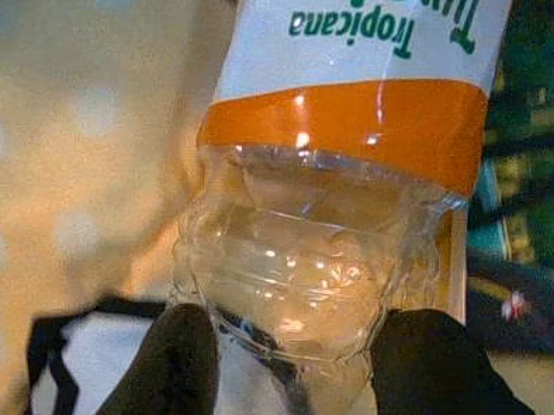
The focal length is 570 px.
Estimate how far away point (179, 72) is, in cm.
10.4
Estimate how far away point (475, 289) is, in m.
0.12
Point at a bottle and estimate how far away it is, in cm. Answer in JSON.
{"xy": [339, 139], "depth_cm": 9.4}
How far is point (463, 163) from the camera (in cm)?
10.1
